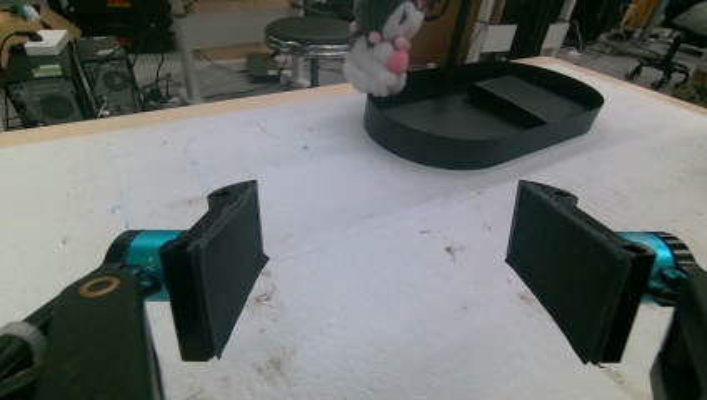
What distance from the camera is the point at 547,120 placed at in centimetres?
37.7

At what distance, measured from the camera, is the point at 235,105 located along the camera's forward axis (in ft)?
1.23

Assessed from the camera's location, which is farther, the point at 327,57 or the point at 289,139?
the point at 327,57

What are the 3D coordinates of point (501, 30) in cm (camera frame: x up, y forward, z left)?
(99.6, 211.3, -86.5)

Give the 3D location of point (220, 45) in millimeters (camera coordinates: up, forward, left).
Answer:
(712, 1661, 612)

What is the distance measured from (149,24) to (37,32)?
87.5 cm

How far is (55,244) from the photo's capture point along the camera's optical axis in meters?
0.21

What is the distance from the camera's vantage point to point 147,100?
1.68 m

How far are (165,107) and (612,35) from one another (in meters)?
3.97

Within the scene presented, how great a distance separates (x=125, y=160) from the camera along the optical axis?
0.925 ft

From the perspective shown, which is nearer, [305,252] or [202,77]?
[305,252]

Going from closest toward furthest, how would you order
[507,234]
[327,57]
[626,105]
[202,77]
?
[507,234] < [626,105] < [327,57] < [202,77]

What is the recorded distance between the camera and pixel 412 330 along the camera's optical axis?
0.606 feet

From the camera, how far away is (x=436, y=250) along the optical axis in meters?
0.23

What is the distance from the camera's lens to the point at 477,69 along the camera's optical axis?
465 millimetres

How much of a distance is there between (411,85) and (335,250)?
260 mm

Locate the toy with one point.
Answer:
[379,45]

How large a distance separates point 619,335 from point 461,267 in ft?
0.50
